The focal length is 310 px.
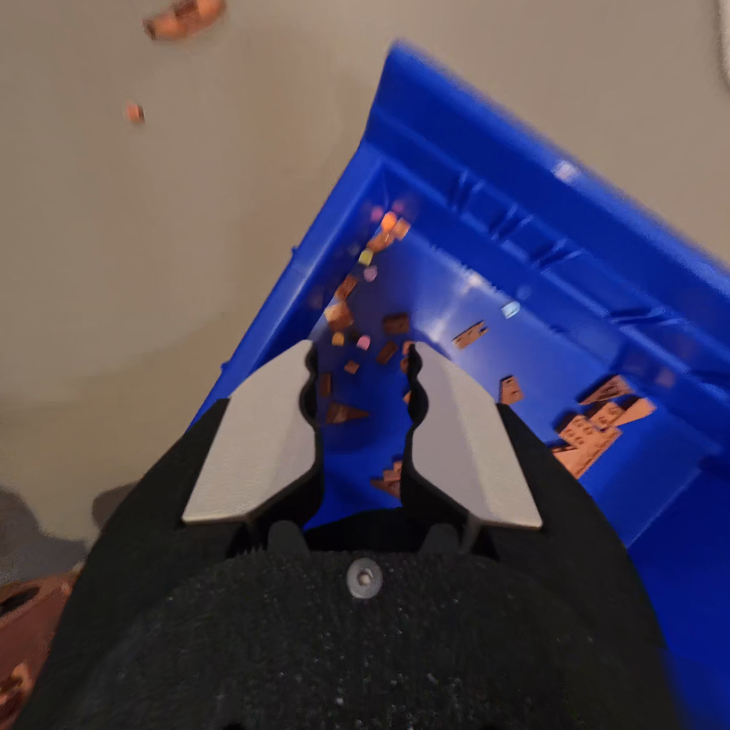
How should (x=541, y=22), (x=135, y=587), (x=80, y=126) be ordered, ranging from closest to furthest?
(x=135, y=587)
(x=541, y=22)
(x=80, y=126)

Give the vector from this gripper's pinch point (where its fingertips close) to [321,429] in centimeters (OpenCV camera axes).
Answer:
(-3.1, 5.5, 7.6)

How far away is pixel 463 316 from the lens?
0.660ft

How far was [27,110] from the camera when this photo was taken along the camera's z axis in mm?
213

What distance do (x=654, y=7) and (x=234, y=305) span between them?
30.3cm

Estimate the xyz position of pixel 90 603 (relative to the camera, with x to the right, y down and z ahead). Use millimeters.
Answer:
(-44, 38, 49)

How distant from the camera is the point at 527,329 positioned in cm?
19.8

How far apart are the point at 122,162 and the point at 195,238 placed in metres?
0.071

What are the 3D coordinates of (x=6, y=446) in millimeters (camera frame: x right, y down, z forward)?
(-291, 66, 249)

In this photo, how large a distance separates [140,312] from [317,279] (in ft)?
0.502

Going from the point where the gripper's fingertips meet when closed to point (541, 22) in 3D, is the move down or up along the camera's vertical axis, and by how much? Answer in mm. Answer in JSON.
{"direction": "up", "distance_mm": 189}

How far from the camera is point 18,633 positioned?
0.132 meters

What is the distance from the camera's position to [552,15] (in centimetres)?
17.6

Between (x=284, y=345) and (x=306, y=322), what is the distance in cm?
2.0

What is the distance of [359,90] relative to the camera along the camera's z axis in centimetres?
19.2

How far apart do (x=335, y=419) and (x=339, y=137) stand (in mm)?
185

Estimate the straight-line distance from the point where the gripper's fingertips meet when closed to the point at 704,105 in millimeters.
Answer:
241

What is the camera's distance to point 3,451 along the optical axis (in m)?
0.249

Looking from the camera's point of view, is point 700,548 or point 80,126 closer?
point 700,548

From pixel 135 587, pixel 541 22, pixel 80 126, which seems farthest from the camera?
pixel 80 126

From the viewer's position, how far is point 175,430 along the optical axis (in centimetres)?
23.4

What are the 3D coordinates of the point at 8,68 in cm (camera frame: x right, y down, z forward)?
(-24.5, -20.4, 21.0)

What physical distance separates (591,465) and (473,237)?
0.171 meters

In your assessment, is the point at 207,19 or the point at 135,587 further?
the point at 207,19

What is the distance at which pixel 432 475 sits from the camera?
0.071m

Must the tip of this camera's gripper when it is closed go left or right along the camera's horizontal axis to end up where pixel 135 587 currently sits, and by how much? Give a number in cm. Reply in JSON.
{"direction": "left", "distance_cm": 3.8}

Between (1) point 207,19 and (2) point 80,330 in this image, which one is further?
(2) point 80,330
